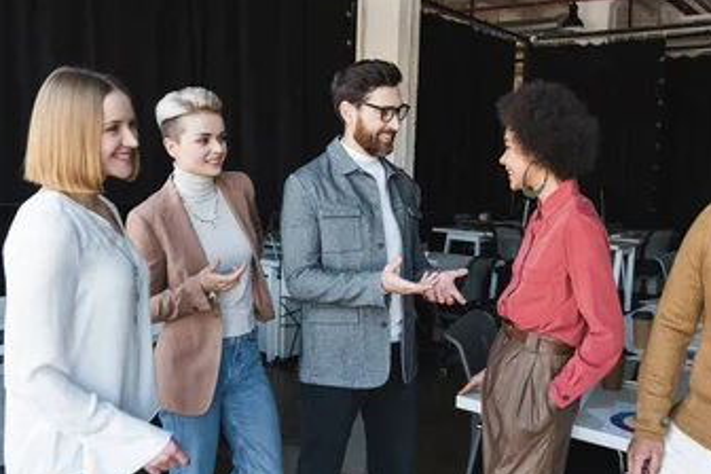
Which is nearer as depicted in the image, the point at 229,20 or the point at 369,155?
the point at 369,155

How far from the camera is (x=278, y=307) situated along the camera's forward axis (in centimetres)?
544

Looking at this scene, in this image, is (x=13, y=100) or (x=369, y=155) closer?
(x=369, y=155)

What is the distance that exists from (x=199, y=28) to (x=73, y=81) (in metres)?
4.33

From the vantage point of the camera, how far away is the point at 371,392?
2034mm

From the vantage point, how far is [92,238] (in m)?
1.43

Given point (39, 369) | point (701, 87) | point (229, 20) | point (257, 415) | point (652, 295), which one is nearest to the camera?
point (39, 369)

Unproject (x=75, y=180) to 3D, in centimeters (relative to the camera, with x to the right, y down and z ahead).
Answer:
(-55, -11, 146)

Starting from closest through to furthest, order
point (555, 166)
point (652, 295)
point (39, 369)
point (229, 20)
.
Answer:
point (39, 369), point (555, 166), point (229, 20), point (652, 295)

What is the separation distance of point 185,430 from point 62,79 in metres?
1.06

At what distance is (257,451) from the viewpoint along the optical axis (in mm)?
2196

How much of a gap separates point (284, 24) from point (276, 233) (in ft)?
6.21

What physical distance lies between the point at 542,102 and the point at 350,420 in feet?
3.31

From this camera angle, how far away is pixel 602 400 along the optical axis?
2.14 meters

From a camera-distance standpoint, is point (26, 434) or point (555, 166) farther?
point (555, 166)

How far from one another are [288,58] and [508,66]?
13.5 feet

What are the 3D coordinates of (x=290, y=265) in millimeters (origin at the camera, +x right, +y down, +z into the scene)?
(-173, 77, 1972)

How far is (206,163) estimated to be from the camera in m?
2.09

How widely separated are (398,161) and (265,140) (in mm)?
1181

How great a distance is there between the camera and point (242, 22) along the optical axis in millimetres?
5859

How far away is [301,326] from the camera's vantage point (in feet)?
6.57

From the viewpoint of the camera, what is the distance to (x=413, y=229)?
217 cm

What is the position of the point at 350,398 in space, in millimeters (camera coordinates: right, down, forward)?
(-11, 442, 1959)
